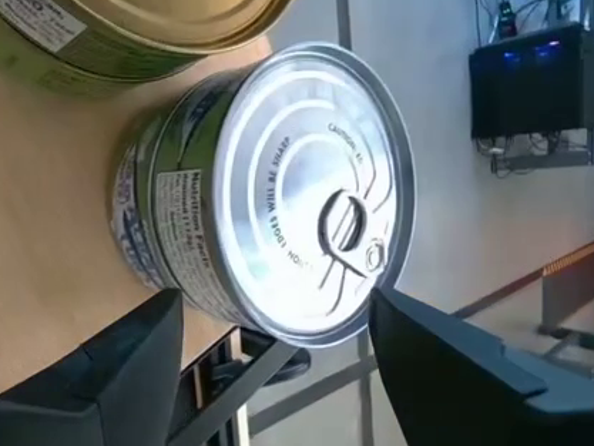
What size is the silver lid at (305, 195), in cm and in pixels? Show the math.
Real span ≈ 7.9 cm
Opposite edges: (292, 336), (321, 45)
Span in pixels = √((321 - 292)² + (336 - 45)²) = 292 px
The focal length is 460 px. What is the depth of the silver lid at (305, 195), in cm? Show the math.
Depth = focal length · real span / span in pixels = 460 · 7.9 / 292 = 12.4 cm
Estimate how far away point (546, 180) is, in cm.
309.8
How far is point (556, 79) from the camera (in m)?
2.132
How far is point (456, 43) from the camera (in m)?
2.301
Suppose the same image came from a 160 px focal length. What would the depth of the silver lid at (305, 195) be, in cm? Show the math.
Depth = focal length · real span / span in pixels = 160 · 7.9 / 292 = 4.3 cm
